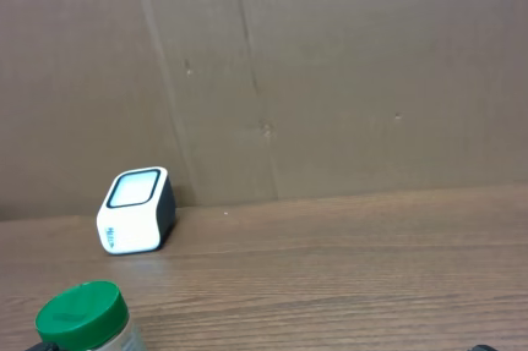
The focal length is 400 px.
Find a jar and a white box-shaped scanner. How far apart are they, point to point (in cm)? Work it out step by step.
Jar: at (83, 322), depth: about 29.5 cm
White box-shaped scanner: at (135, 220), depth: about 54.9 cm
Difference across the image: about 9.0 cm
Depth difference = 54.9 - 29.5 = 25.4 cm
Straight-line distance = sqrt(difference across the image^2 + depth difference^2) = sqrt(9.0^2 + 25.4^2) = 26.9 cm
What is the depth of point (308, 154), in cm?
61.5
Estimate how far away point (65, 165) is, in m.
0.730
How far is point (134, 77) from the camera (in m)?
0.621
